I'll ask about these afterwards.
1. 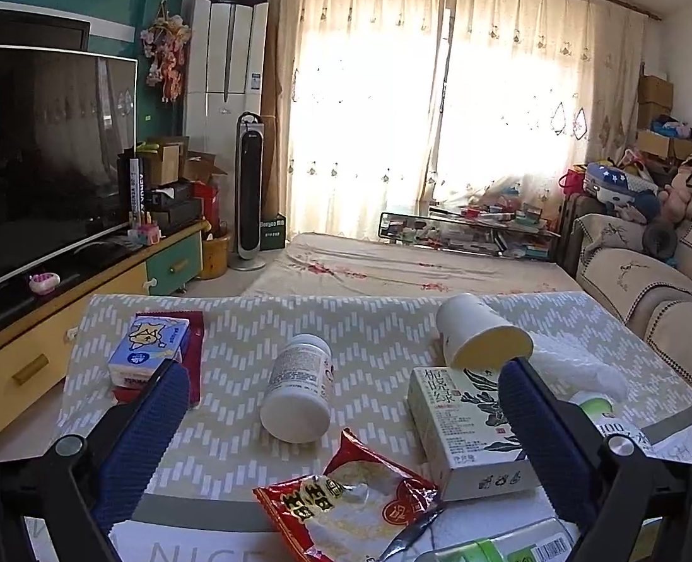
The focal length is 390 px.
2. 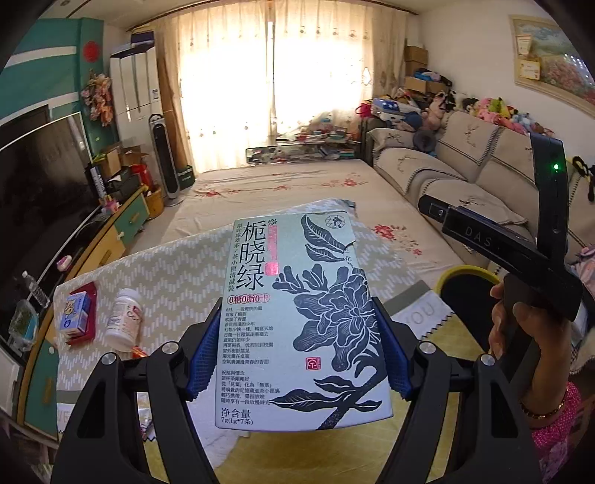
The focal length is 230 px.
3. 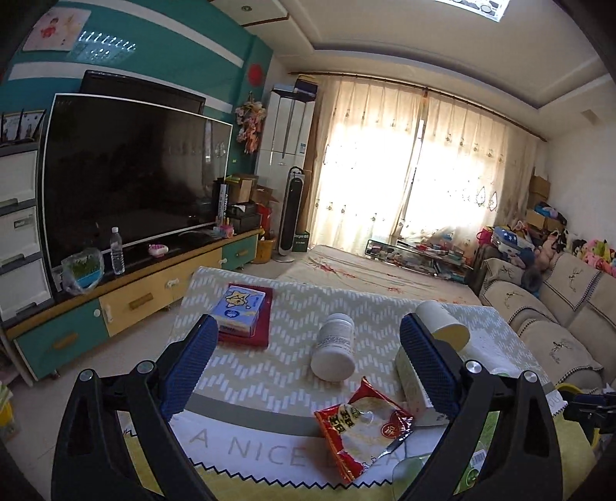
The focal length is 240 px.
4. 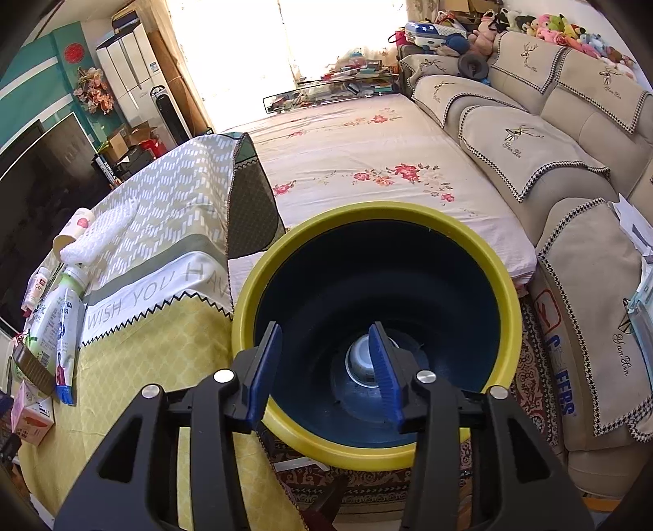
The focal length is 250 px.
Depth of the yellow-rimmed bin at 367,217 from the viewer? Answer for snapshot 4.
24.6 centimetres.
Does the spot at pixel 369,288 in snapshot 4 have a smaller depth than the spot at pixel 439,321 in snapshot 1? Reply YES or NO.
YES.
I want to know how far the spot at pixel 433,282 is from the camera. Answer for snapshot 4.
24.3 centimetres.
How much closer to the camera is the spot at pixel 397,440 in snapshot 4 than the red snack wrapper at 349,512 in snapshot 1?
5.1 centimetres.
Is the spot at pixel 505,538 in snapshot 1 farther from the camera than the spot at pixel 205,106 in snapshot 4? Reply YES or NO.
NO.
